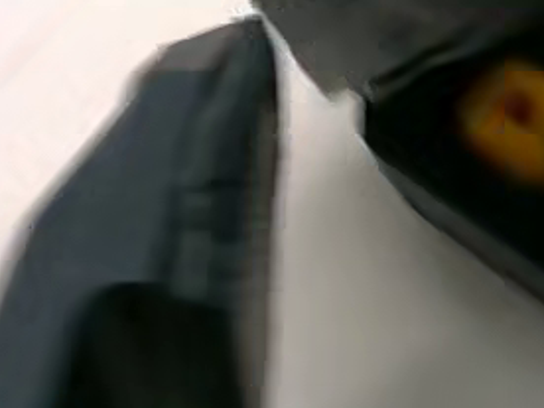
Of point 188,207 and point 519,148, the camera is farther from point 519,148.
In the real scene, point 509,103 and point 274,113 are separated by 0.08 m, point to point.
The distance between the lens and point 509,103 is 0.14 m.
